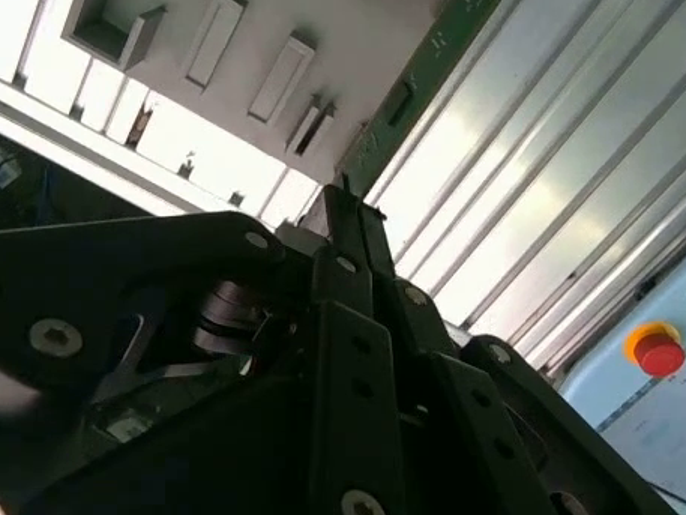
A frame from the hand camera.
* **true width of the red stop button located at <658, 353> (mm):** 31
